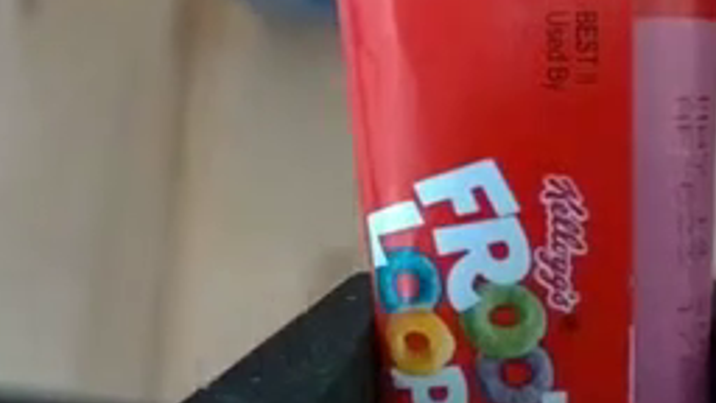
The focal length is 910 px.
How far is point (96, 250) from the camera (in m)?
0.34
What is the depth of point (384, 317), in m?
0.09
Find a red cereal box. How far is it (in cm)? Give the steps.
Location: (532, 32)
Edge pixels: (376, 284), (709, 284)
Span in the image = 709 − 376 = 333 px
Actual span ≈ 3.2 cm
Depth = focal length × actual span ÷ span in the image = 910 × 3.2 ÷ 333 = 8.7 cm
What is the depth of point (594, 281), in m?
0.09
